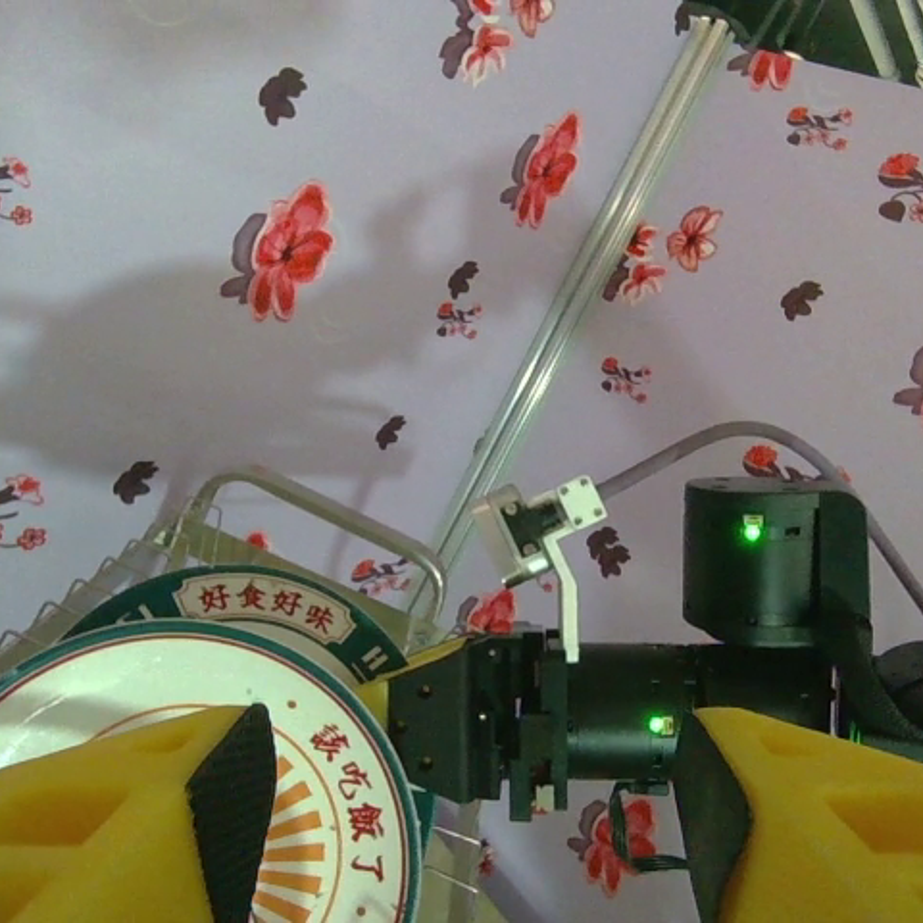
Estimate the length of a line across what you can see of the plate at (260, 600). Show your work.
True size ≈ 11.6 cm
Opposite edges: (118, 594), (391, 640)
Apparent size = sqrt((391 - 118)^2 + (640 - 594)^2) = 277 px
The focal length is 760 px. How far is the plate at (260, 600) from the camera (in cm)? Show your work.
Distance from the camera = focal length * true size / apparent size = 760 * 11.6 / 277 = 31.8 cm
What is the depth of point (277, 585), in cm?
32.7
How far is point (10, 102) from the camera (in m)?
0.444
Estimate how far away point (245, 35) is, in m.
0.513
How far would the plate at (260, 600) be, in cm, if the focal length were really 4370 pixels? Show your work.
Distance from the camera = focal length * true size / apparent size = 4370 * 11.6 / 277 = 183.0 cm
